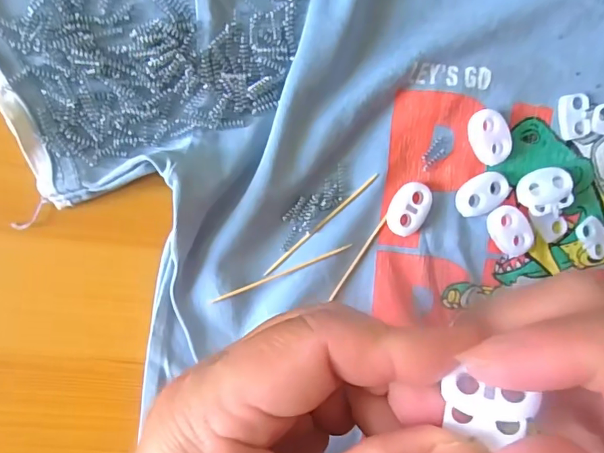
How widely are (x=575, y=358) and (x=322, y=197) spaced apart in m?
0.113

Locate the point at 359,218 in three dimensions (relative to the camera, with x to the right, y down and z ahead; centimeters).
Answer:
(2.3, -0.2, 19.8)

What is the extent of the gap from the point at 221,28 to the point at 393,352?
139mm

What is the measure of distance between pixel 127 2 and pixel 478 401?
18.0 centimetres

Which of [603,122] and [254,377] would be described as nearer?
[254,377]

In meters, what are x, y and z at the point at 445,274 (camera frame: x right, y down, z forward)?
(0.061, 0.022, 0.206)

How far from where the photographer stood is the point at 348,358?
0.367 feet

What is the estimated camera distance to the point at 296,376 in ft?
0.357

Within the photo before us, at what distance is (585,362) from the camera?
0.332 feet

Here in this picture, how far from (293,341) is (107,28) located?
0.143 meters

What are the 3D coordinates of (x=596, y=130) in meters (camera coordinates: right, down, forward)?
(0.123, -0.039, 0.211)

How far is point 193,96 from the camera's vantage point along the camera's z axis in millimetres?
186

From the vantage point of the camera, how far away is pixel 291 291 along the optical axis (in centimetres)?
19.3

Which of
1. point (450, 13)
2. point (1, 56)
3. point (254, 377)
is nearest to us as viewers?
point (254, 377)

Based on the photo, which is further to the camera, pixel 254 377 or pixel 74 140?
pixel 74 140

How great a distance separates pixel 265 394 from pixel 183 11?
0.147 meters

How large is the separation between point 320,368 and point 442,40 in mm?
144

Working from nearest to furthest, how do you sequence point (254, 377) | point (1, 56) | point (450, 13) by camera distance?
1. point (254, 377)
2. point (1, 56)
3. point (450, 13)

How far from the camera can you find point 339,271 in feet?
0.651

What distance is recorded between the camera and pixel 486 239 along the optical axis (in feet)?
0.679

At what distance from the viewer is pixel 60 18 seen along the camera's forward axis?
18.0cm

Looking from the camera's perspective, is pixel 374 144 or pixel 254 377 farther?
pixel 374 144

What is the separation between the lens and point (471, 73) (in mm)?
202
